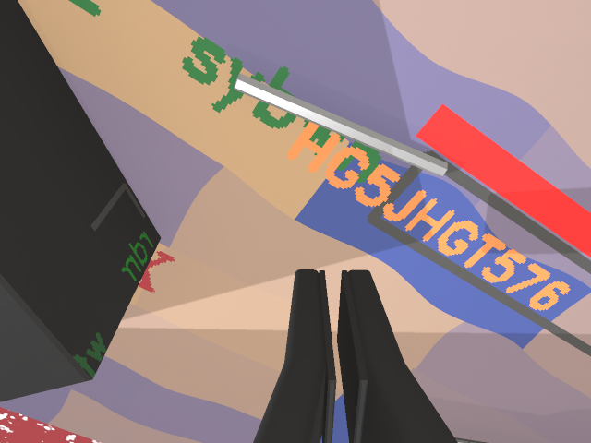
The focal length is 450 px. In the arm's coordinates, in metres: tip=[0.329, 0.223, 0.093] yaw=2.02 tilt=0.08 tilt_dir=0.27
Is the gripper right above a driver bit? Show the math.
Driver bit: at (339, 125)
Going straight down, the gripper lands at: (324, 224)
Gap right in the picture ≈ 0.003 m
Gap up in the picture ≈ 0.036 m
Picture right, in the arm's axes = (cos(yaw), sin(yaw)) = (cos(2.02), sin(2.02)) = (-0.434, 0.901)
Picture up, in the arm's axes = (-sin(yaw), cos(yaw)) = (-0.901, -0.434)
Move = gap right * picture right + gap up * picture up = 0.003 * (-0.434, 0.901) + 0.036 * (-0.901, -0.434) = (-0.034, -0.013) m
Goal = tip + move = (0.329, 0.223) + (-0.034, -0.013) = (0.295, 0.210) m
Distance to move = sqrt((-0.034)^2 + (-0.013)^2) = 0.036 m
Lined up (within 0.02 m)? 0.036 >= 0.02, so no
